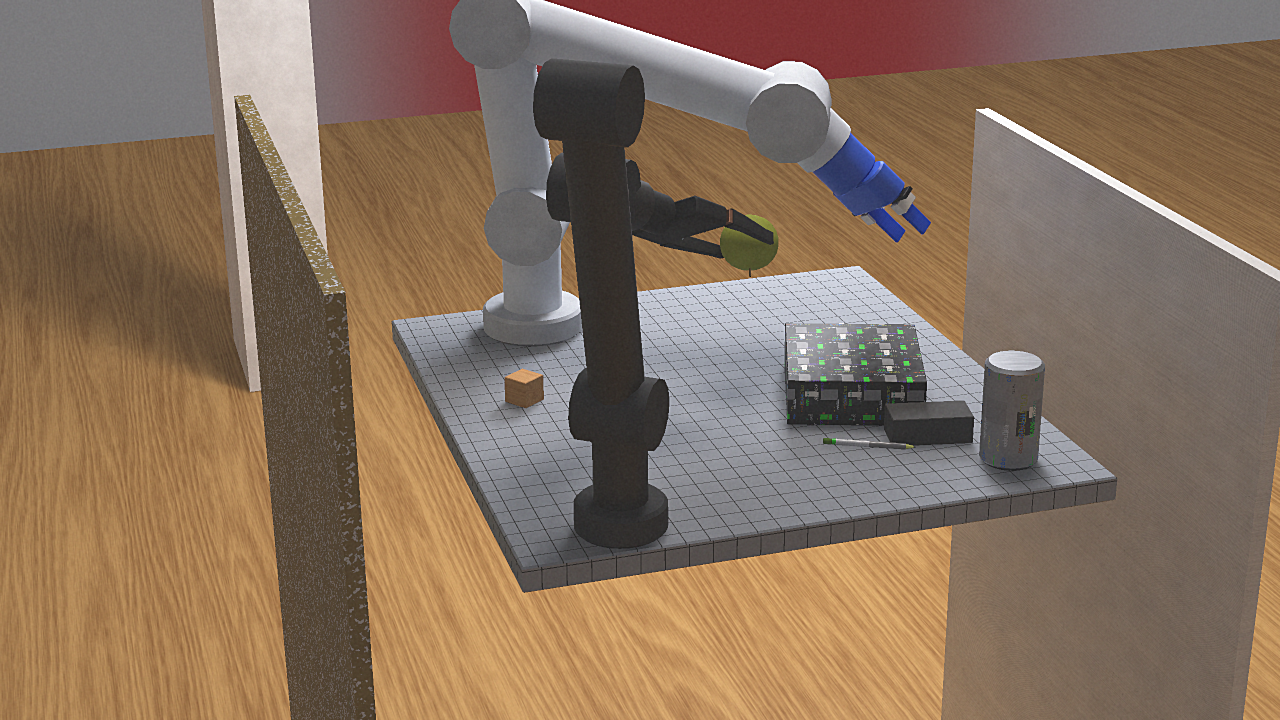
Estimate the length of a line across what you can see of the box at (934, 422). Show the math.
True size ≈ 10.3 cm
Edge pixels: (884, 425), (973, 421)
Size in pixels = √((973 − 884)² + (425 − 421)²) = 89 px
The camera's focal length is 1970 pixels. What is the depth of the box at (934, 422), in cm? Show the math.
Distance = focal length × true size / size in pixels = 1970 × 10.3 / 89 = 228.0 cm
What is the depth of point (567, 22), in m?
2.43
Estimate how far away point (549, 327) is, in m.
2.56
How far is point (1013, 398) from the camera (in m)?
2.17
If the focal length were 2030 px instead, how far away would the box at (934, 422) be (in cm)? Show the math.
Distance = focal length × true size / size in pixels = 2030 × 10.3 / 89 = 234.9 cm
